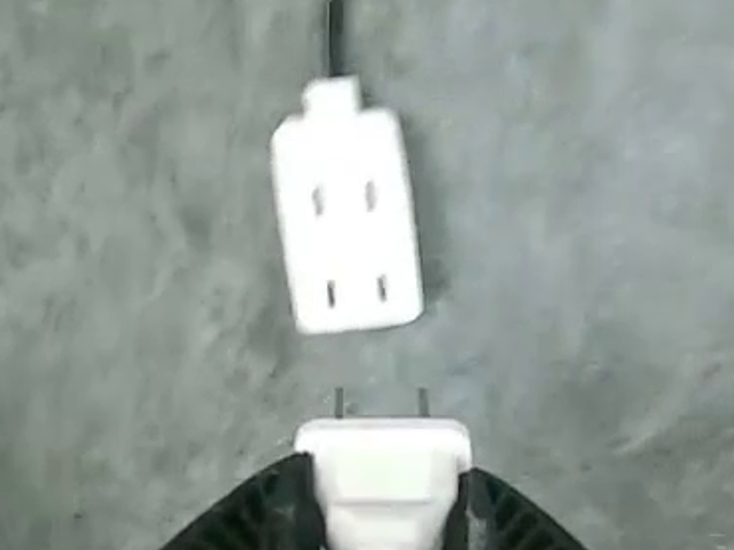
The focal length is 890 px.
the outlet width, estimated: 3 cm.
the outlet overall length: 6 cm.
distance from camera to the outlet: 20 cm.
